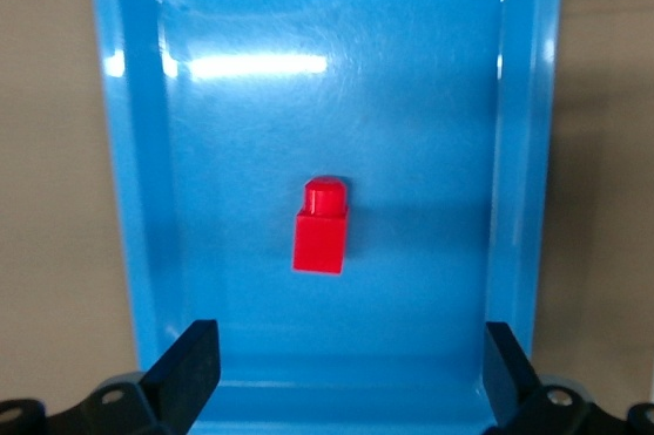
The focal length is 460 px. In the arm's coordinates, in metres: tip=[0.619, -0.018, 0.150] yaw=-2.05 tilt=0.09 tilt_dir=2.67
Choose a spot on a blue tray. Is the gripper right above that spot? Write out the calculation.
Blue tray: pixel (377, 58)
Where the gripper would land: (364, 229)
Offset right in the image: about 0.012 m
Offset up in the image: about 0.114 m
Image right, in the arm's axes = (cos(yaw), sin(yaw)) = (cos(-2.05), sin(-2.05)) = (-0.461, -0.887)
Image up, in the arm's axes = (-sin(yaw), cos(yaw)) = (0.887, -0.461)
Move = offset right * image right + offset up * image up = 0.012 * (-0.461, -0.887) + 0.114 * (0.887, -0.461) = (0.096, -0.063) m
Target = tip + move = (0.619, -0.018) + (0.096, -0.063) = (0.715, -0.081) m
Length of the move = sqrt(0.096^2 + (-0.063)^2) = 0.115 m
Lined up (within 0.02 m)? 0.115 >= 0.02, so no
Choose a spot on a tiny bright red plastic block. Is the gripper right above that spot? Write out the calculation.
Tiny bright red plastic block: pixel (322, 218)
Where the gripper would land: (364, 229)
Offset right in the image: about -0.024 m
Offset up in the image: about 0.017 m
Image right, in the arm's axes = (cos(yaw), sin(yaw)) = (cos(-2.05), sin(-2.05)) = (-0.461, -0.887)
Image up, in the arm's axes = (-sin(yaw), cos(yaw)) = (0.887, -0.461)
Move = offset right * image right + offset up * image up = -0.024 * (-0.461, -0.887) + 0.017 * (0.887, -0.461) = (0.026, 0.013) m
Target = tip + move = (0.619, -0.018) + (0.026, 0.013) = (0.645, -0.005) m
Length of the move = sqrt(0.026^2 + 0.013^2) = 0.029 m
Lined up (within 0.02 m)? 0.029 >= 0.02, so no
